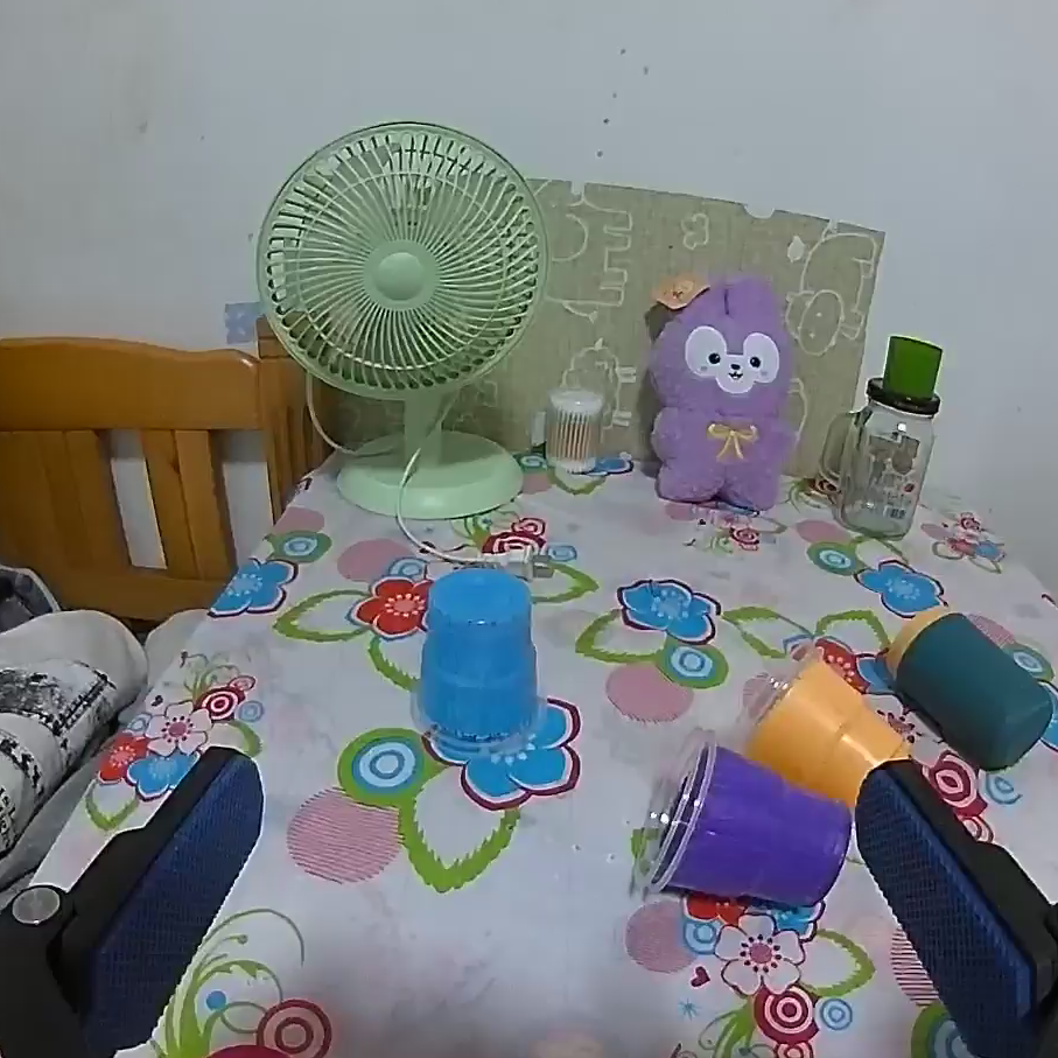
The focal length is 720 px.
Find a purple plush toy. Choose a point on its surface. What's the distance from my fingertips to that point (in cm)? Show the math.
Where the fingertips would meet: at (551, 734), depth: about 13.1 cm
Purple plush toy: at (724, 352), depth: about 63.8 cm
Ahead = object depth - fingertip depth = 63.8 - 13.1 = 50.7 cm
Right of the fingertips: about 16.0 cm
Down from the fingertips: about -21.6 cm
Distance = sqrt(ahead^2 + right^2 + down^2) = sqrt(50.7^2 + 16.0^2 + (-21.6)^2) = 57.4 cm
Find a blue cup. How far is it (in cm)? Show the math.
Pixel: (478, 694)
Opposite edges: (470, 748), (495, 571)
Size in the image = sqrt((495 - 470)^2 + (748 - 571)^2) = 179 px
Actual size: about 9.6 cm
Distance = focal length * actual size / size in the image = 720 * 9.6 / 179 = 38.6 cm
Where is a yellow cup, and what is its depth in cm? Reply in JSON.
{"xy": [815, 736], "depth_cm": 32.5}
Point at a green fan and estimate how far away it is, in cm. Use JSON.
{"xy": [401, 252], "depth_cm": 46.5}
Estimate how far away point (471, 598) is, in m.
0.365
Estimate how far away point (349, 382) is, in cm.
53.3
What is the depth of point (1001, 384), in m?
0.712
